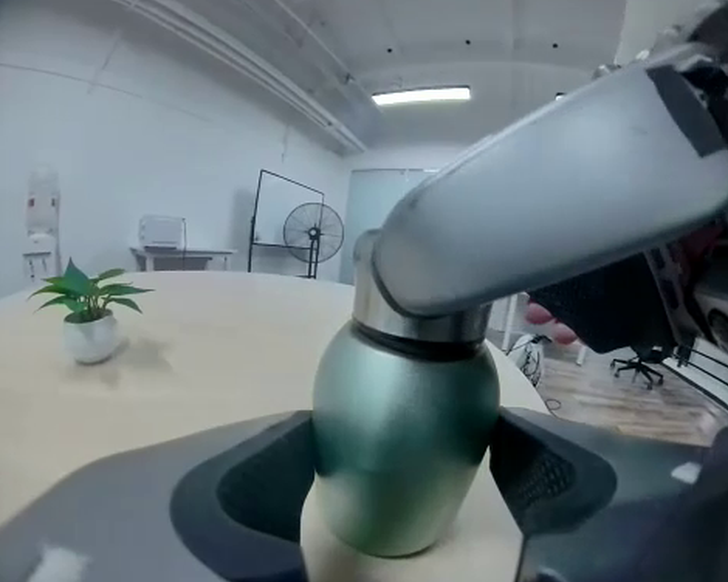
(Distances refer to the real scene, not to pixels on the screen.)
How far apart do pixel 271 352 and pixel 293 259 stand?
133.18 inches

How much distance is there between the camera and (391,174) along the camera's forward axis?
3.68m

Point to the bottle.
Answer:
(403, 412)

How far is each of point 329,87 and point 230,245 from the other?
281.2cm

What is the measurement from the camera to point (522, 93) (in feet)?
7.45

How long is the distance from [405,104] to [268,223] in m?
3.05

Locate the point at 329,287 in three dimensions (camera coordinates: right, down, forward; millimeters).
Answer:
(-109, -12, 733)

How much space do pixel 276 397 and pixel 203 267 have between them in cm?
277.5

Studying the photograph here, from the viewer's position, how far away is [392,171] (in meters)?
3.66

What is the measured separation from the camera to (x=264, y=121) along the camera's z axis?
8.531 ft

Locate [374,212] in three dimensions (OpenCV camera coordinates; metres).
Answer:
(0.150, -1.332, 3.871)

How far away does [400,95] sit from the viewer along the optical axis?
227.2 centimetres

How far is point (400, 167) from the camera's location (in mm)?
3592

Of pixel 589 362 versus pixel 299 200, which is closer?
pixel 589 362

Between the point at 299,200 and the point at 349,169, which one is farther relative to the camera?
the point at 349,169

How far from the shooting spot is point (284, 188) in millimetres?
2860

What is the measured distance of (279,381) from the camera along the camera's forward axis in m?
0.21

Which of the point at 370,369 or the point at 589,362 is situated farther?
the point at 589,362
